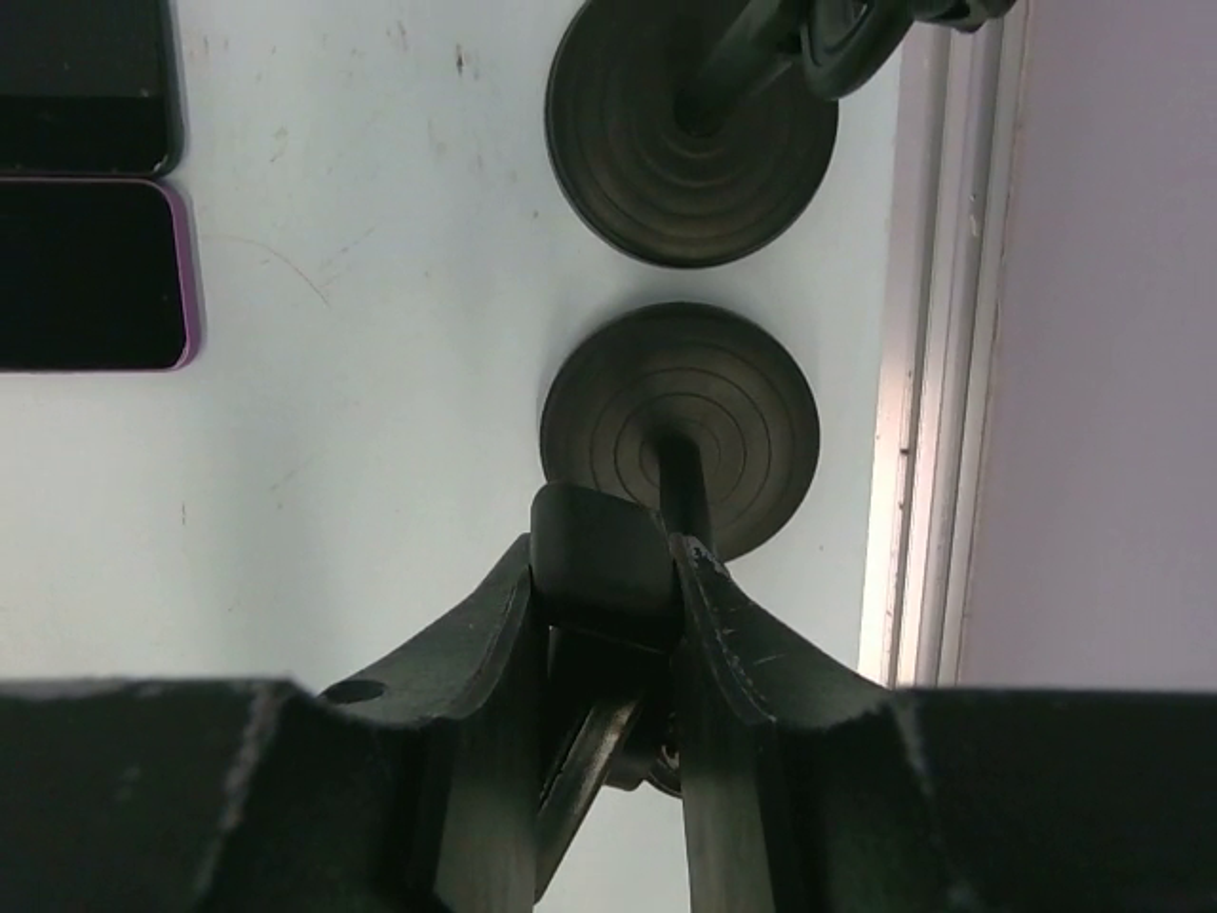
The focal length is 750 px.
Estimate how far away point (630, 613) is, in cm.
12.3
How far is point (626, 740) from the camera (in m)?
0.133
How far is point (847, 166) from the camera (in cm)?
29.5
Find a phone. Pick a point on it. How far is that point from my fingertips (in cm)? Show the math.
Where the fingertips would meet: pixel (611, 545), depth ≈ 14.9 cm
Phone: pixel (96, 252), depth ≈ 27.5 cm
Forward = object depth − fingertip depth = 27.5 − 14.9 = 12.6 cm
Right of the fingertips ≈ -19.4 cm
Down from the fingertips ≈ -9.5 cm
Distance = √(forward² + right² + down²) = √(12.6² + (-19.4)² + (-9.5)²) = 25.0 cm
